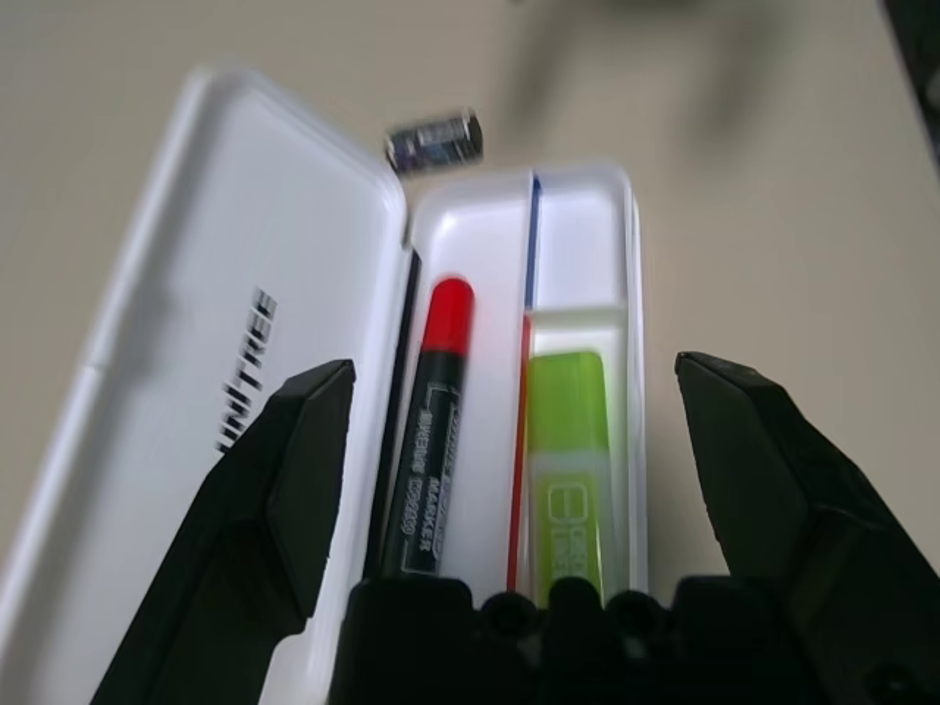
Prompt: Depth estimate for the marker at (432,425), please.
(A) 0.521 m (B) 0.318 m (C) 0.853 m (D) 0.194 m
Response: (D)

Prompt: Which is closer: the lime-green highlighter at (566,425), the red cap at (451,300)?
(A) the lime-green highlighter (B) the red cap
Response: (A)

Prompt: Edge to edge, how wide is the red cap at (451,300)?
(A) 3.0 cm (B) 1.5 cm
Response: (B)

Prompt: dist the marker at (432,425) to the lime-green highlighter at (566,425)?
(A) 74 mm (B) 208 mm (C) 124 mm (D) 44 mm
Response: (D)

